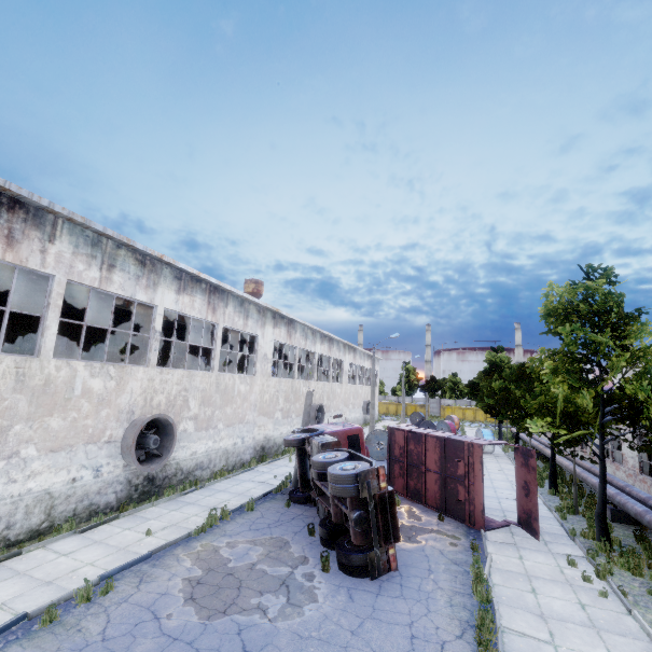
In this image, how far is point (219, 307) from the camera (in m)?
18.5

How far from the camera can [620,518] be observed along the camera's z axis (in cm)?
1444

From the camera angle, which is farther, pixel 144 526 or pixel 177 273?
pixel 177 273

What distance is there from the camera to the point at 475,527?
12.8 m

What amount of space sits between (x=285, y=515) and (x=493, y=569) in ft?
23.7

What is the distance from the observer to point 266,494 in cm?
1558

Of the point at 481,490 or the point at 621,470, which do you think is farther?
the point at 621,470

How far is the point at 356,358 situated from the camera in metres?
43.5

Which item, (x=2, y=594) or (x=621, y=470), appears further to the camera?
(x=621, y=470)

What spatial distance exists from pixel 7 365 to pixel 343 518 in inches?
430

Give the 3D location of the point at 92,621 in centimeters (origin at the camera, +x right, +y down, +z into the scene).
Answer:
(-479, 606, 702)

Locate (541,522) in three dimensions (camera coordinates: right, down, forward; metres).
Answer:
(8.79, 8.03, 14.08)

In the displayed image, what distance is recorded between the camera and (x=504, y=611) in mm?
7964

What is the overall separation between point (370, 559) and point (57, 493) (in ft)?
32.5

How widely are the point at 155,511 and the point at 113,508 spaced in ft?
4.81

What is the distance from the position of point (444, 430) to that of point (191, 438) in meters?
28.0

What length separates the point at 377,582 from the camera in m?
9.01

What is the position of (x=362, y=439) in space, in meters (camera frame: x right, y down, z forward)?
(1.69, 5.27, 15.93)

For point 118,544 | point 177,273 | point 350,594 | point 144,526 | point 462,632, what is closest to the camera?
point 462,632

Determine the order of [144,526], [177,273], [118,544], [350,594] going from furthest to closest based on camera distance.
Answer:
[177,273] → [144,526] → [118,544] → [350,594]

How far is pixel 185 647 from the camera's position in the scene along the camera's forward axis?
6475 mm

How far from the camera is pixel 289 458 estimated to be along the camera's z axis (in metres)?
22.4

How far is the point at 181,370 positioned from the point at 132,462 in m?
4.34
